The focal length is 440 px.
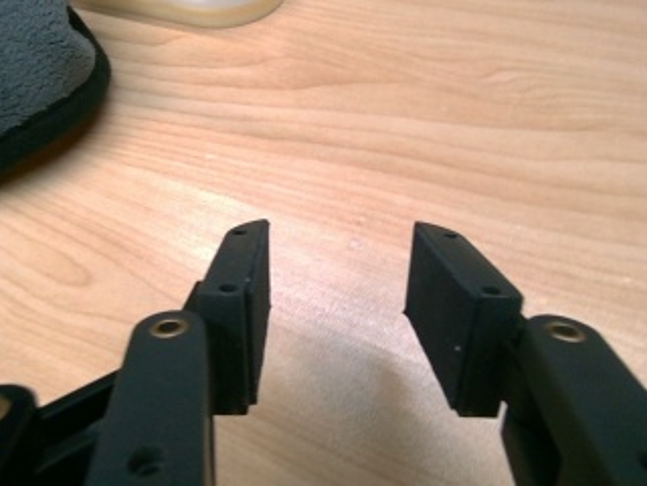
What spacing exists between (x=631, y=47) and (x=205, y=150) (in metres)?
0.196

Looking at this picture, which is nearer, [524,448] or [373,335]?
[524,448]

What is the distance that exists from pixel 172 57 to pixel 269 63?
0.047 m

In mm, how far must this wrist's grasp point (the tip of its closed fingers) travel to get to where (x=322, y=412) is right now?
38

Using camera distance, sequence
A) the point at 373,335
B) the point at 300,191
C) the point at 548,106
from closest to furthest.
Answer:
the point at 373,335
the point at 300,191
the point at 548,106

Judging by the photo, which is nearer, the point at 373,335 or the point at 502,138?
the point at 373,335

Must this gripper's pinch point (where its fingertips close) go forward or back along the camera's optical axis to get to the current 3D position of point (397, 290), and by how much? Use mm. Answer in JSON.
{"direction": "forward", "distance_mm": 22}

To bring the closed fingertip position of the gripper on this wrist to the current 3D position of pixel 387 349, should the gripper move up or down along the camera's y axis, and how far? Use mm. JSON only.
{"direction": "down", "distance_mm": 23}

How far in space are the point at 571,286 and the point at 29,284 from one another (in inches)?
6.70

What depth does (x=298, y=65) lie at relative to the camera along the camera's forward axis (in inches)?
7.86

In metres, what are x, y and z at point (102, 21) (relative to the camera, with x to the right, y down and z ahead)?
(-0.117, -0.117, 0.225)

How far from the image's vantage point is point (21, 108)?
0.149 m

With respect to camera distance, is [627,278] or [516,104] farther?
[516,104]

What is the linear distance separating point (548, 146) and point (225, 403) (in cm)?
15.1

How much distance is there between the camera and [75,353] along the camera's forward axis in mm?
125

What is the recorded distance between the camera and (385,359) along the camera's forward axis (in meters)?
0.123

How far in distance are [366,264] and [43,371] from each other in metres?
0.101

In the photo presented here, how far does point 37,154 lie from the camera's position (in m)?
0.171

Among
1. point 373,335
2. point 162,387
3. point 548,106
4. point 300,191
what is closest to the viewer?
point 162,387

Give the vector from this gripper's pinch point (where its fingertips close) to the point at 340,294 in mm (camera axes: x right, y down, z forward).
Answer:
(1, 9, 22)

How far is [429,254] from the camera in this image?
0.301ft

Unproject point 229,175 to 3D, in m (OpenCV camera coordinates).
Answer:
(-0.035, -0.025, 0.162)

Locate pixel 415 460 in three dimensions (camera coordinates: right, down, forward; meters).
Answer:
(0.023, 0.054, 0.109)

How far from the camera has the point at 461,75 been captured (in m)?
0.193

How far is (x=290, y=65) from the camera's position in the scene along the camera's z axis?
7.87 inches

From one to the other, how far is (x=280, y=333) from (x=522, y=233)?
8.5cm

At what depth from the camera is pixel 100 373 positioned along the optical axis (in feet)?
0.401
